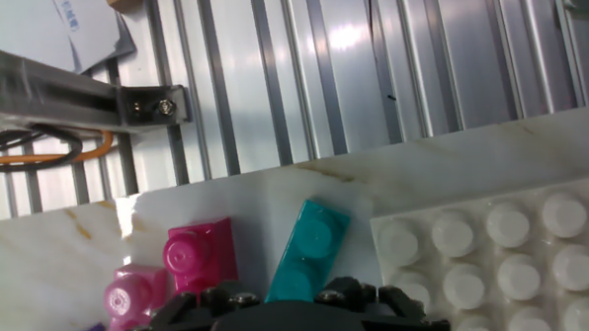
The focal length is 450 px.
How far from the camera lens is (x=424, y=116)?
31.2 centimetres

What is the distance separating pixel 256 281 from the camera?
0.322 metres

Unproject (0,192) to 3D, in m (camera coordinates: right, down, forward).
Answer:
(-0.231, 0.021, 0.352)

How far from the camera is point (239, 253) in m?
0.324

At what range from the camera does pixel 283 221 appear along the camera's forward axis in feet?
1.050

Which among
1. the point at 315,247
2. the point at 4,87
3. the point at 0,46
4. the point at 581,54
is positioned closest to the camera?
the point at 4,87

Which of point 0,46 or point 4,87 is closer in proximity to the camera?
point 4,87

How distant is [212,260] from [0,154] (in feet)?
0.661

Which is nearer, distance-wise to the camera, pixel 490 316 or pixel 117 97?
pixel 490 316

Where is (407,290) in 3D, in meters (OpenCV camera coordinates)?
(0.068, 0.075, 0.268)

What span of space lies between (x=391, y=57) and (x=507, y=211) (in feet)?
0.421

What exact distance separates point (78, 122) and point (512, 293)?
10.64 inches

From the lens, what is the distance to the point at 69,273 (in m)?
0.341

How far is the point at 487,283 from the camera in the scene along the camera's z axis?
26.8cm

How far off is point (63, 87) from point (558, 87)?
308 mm

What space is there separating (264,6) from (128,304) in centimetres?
22.8

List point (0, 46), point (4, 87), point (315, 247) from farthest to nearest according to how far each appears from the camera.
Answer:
1. point (0, 46)
2. point (315, 247)
3. point (4, 87)

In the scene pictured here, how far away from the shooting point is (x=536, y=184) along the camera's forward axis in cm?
29.8

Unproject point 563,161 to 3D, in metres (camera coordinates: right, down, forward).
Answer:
(0.178, -0.003, 0.296)

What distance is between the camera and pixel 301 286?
0.854ft

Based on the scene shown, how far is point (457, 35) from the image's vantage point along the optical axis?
0.309 metres

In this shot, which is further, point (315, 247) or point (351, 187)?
point (351, 187)

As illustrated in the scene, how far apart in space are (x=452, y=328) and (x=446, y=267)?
3.7cm
